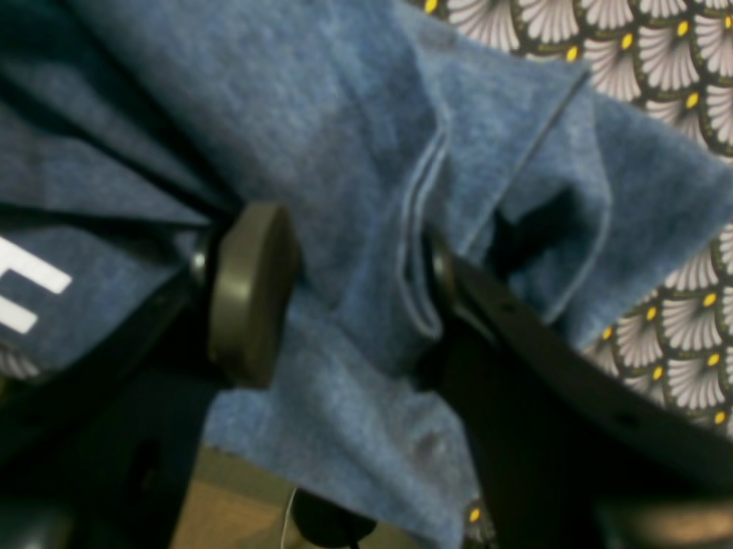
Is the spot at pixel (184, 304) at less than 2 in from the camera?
no
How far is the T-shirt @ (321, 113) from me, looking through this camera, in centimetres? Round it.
It's 10 cm away.
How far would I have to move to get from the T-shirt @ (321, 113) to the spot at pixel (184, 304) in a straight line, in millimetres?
57 mm
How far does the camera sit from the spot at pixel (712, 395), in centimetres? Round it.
Approximately 21 cm.
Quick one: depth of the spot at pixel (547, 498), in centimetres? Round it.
The depth is 7 cm.
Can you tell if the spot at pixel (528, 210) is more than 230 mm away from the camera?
no
